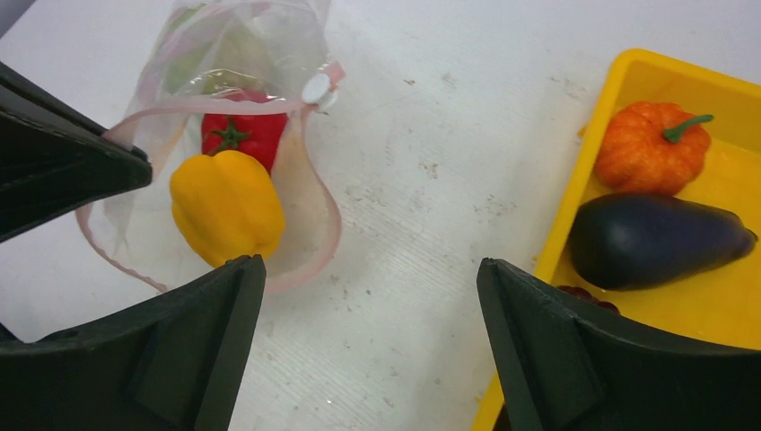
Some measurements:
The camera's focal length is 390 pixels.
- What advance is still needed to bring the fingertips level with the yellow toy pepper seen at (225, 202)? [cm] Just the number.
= 10
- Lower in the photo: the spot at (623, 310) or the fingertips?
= The spot at (623, 310).
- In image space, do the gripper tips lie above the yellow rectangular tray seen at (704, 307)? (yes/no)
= Yes.
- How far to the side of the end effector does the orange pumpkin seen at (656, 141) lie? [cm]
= right: 22
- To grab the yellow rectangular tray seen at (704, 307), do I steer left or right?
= right
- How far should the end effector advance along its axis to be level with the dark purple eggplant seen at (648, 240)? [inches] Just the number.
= 3
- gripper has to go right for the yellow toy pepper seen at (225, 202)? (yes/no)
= No.
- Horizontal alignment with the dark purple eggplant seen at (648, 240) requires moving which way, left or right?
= right
